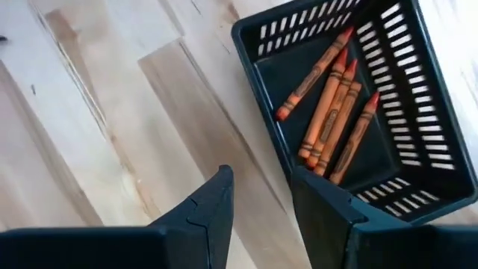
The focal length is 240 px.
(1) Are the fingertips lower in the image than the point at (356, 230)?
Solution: no
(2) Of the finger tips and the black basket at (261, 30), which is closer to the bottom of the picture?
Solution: the finger tips
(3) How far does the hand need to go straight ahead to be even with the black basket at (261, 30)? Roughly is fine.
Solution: 7 cm
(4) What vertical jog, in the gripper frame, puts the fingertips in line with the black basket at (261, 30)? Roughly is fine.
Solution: 6 cm up
